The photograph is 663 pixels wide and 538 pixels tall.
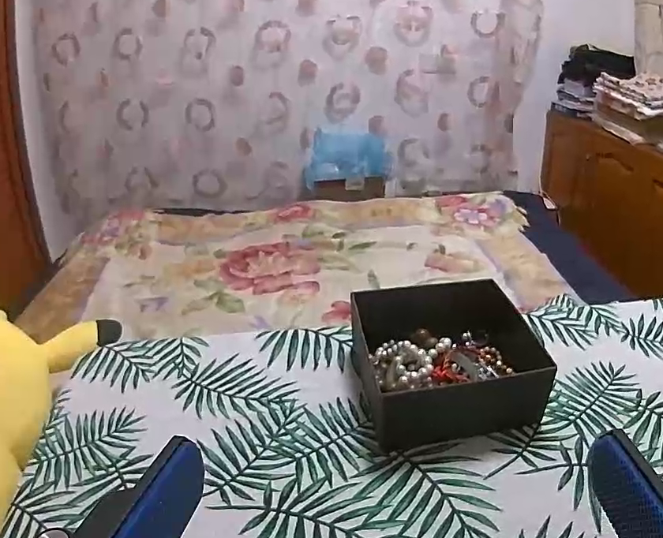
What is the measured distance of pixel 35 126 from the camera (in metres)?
1.953

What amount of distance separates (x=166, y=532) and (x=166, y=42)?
2182 millimetres

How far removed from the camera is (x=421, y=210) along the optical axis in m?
1.498

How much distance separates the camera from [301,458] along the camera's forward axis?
323mm

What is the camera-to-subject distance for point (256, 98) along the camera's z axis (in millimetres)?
2035

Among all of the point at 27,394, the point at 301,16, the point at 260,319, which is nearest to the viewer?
the point at 27,394

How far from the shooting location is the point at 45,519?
0.884 ft

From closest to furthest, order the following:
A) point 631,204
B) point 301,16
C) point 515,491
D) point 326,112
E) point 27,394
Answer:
point 515,491 → point 27,394 → point 631,204 → point 301,16 → point 326,112

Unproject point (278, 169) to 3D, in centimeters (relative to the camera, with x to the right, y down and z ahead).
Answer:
(-24.8, -45.0, 218.2)

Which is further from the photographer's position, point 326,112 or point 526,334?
point 326,112

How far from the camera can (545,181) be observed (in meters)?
2.258

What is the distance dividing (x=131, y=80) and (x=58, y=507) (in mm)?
2054

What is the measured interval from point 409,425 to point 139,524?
9.98 inches

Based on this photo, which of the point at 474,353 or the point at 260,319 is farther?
the point at 260,319

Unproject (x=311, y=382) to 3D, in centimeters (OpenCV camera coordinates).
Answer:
(-1.8, 9.3, 39.5)

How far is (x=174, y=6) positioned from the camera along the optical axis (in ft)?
5.945

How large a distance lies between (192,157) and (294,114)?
1.620 ft

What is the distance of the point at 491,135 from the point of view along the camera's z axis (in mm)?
2139

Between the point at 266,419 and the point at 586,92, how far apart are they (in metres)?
2.135

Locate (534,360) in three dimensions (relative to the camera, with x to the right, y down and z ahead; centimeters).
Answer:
(15.1, 6.8, 33.7)

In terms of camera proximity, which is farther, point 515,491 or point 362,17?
point 362,17

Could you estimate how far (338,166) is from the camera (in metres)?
2.103

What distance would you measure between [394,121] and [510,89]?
0.571 m
